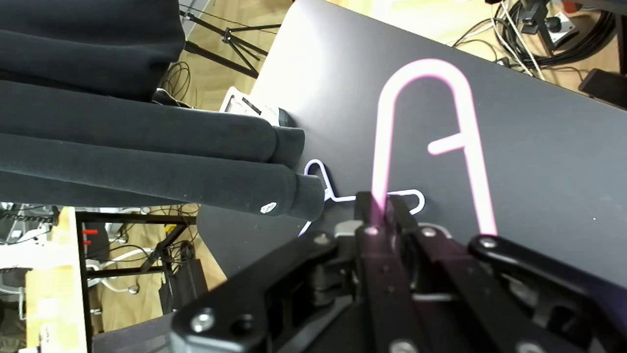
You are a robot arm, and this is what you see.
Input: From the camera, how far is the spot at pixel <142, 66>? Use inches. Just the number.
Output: 17
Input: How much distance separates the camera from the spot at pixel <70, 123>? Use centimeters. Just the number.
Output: 36
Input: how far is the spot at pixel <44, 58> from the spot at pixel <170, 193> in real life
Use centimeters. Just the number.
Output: 18
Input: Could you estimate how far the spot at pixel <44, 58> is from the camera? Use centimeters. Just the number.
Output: 36
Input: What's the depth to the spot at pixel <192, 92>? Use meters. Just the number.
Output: 2.75
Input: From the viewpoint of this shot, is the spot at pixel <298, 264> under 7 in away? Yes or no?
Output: Yes.
